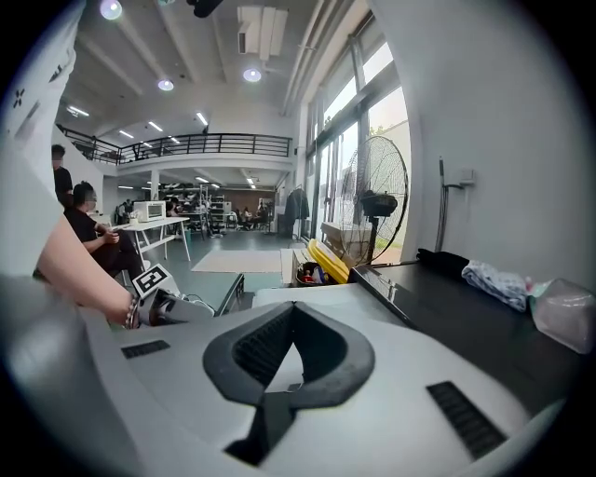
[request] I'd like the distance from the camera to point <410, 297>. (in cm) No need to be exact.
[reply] 20 centimeters from the camera.
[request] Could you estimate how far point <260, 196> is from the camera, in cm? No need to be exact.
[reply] Somewhere near 562 centimeters.
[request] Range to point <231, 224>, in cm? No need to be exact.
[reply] The depth is 533 centimeters.
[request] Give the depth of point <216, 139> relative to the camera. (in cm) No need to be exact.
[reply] Approximately 449 centimeters.
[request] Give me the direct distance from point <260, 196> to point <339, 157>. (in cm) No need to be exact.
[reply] Just about 393 centimeters.
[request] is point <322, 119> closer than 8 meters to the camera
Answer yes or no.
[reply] yes
